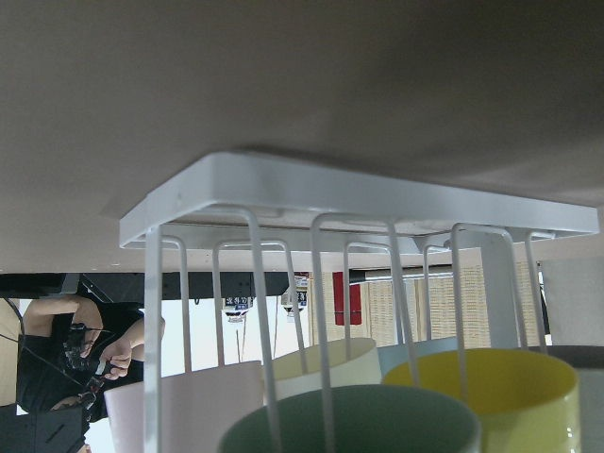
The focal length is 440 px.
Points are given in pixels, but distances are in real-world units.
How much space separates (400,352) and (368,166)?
0.18m

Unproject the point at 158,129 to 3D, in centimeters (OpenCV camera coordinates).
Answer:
(-3.5, -2.4, 10.7)

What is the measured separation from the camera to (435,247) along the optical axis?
0.33 meters

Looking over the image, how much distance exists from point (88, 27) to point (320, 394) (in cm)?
14.4

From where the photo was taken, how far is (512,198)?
19.9 centimetres

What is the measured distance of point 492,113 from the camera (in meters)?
0.10

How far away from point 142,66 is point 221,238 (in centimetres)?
18.2

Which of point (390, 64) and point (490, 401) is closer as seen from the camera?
point (390, 64)

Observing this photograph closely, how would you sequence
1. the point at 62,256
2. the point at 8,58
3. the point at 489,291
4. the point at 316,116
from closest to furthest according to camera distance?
the point at 8,58
the point at 316,116
the point at 489,291
the point at 62,256

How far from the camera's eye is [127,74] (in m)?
0.08

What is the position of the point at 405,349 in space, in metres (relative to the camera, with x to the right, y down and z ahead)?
(0.066, 0.078, 0.284)

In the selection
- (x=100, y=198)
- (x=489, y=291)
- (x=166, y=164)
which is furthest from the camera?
(x=489, y=291)

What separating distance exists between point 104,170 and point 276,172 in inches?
2.20

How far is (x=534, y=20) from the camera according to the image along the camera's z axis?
6.7 centimetres

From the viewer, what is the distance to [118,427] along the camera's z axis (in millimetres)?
194

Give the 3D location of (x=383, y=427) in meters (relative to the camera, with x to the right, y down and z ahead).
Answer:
(0.029, 0.072, 0.159)

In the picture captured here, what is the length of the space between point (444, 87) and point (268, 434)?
12.1 cm

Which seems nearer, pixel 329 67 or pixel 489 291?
pixel 329 67

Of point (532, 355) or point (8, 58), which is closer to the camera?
point (8, 58)

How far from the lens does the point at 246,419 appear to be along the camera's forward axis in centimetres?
15.0

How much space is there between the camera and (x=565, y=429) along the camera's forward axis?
151 millimetres

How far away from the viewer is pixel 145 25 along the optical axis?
0.07 meters

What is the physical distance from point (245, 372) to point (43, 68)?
0.531 feet
